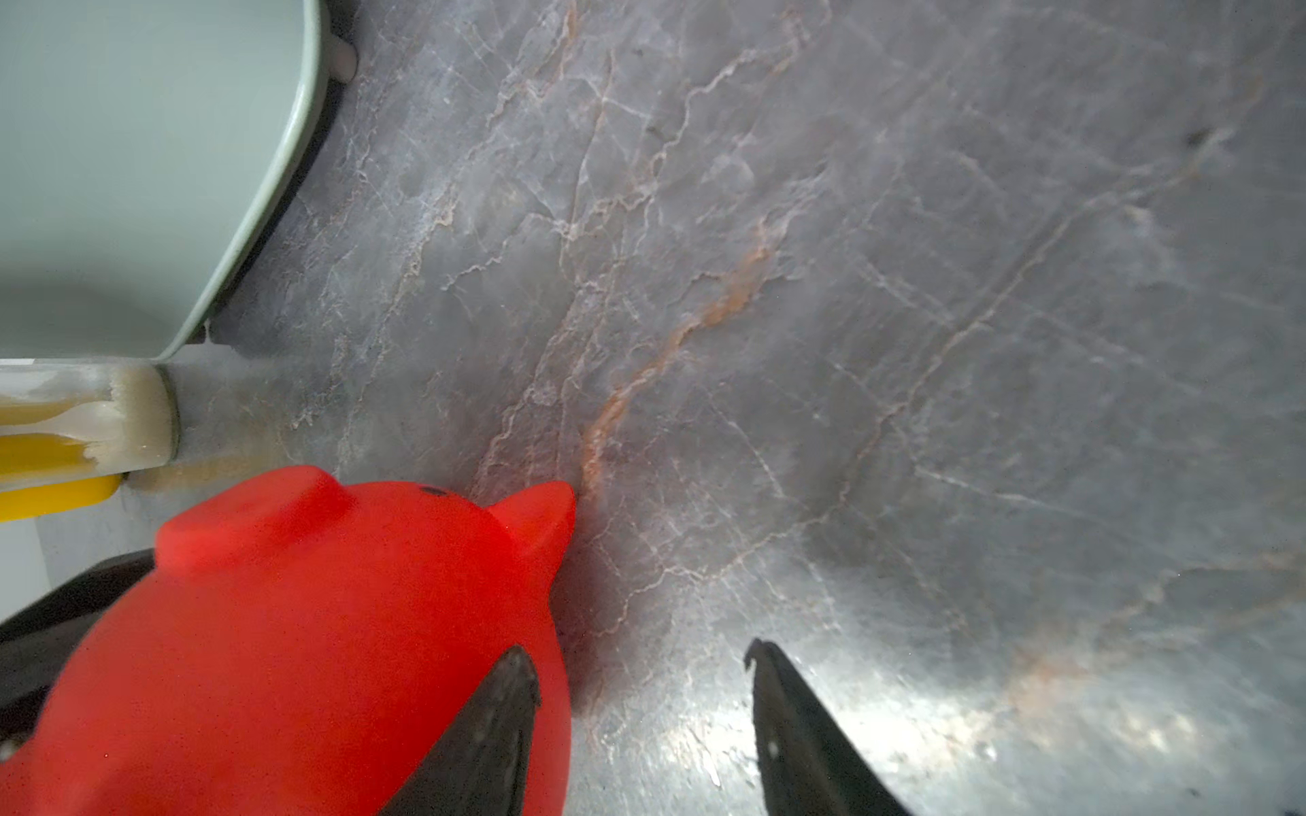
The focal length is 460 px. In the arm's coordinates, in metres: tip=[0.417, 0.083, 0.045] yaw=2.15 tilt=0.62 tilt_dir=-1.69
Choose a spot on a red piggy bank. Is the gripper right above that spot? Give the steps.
Red piggy bank: at (265, 687)
Going straight down, the gripper lands at: (703, 595)
Offset right in the picture ≈ -0.057 m
Offset up in the picture ≈ 0.002 m
Picture right, in the arm's axes = (cos(yaw), sin(yaw)) = (cos(2.15), sin(2.15)) = (-0.547, 0.837)
Picture up, in the arm's axes = (-sin(yaw), cos(yaw)) = (-0.837, -0.547)
Move = offset right × picture right + offset up × picture up = -0.057 × (-0.547, 0.837) + 0.002 × (-0.837, -0.547) = (0.030, -0.049) m
Target = tip + move = (0.417, 0.083) + (0.030, -0.049) = (0.447, 0.034) m
Distance to move = √(0.030² + (-0.049)²) = 0.057 m
Lined up (within 0.02 m)? 0.057 ≥ 0.02, so no
